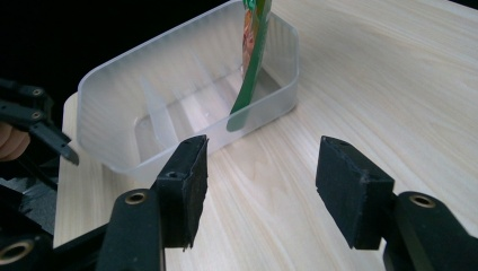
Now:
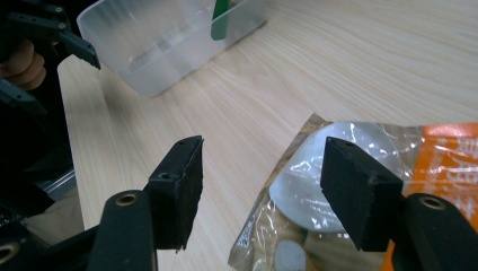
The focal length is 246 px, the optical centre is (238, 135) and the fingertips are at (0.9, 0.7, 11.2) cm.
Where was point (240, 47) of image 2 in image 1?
[260, 138]
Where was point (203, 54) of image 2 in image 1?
[217, 142]
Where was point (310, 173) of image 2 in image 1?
out of view
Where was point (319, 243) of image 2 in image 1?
out of view
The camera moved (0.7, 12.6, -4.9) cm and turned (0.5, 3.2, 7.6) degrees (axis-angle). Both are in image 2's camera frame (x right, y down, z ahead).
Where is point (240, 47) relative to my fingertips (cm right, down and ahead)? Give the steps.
In image 1: (260, 138)
Lens distortion: small
Without the rotation = (260, 138) rotated by (-0.5, -3.2, -7.6) degrees = (247, 138)
Shift in y = 138 - 47 = 91 px
Pixels from centre = 138 - 135 = 3 px
Depth = (focal length · move down - pixels from centre · move ahead) / shift = (246 · 12.6 - 3 · (-4.9)) / 91 = (3099.6 - (-14.7)) / 91 = 3114.3 / 91 = 34.2 cm
Right of the camera = (x - centre x) · depth / focal length = (240 - 238) · 34.2 / 246 = 0.3 cm
Down from the camera = (y - centre y) · depth / focal length = (47 - 135) · 34.2 / 246 = -12.2 cm
From the fingertips = (right, down, depth) - fingertips = (0.3, -12.2, 34.2) - (0.9, 0.7, 11.2) = (-0.6, -12.9, 23.0) cm
Would the fingertips close on that exact spot? no
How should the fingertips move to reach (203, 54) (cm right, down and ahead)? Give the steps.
In image 1: (217, 142)
Lens distortion: small
Without the rotation = (217, 142) rotated by (-0.5, -3.2, -7.6) degrees = (204, 148)
Shift in y = 148 - 54 = 94 px
Pixels from centre = 148 - 135 = 13 px
Depth = (focal length · move down - pixels from centre · move ahead) / shift = (246 · 12.6 - 13 · (-4.9)) / 94 = (3099.6 - (-63.7)) / 94 = 3163.3 / 94 = 33.7 cm
Right of the camera = (x - centre x) · depth / focal length = (203 - 238) · 33.7 / 246 = -4.8 cm
Down from the camera = (y - centre y) · depth / focal length = (54 - 135) · 33.7 / 246 = -11.1 cm
From the fingertips = (right, down, depth) - fingertips = (-4.8, -11.1, 33.7) - (0.9, 0.7, 11.2) = (-5.7, -11.8, 22.5) cm
Would the fingertips close on that exact spot? no
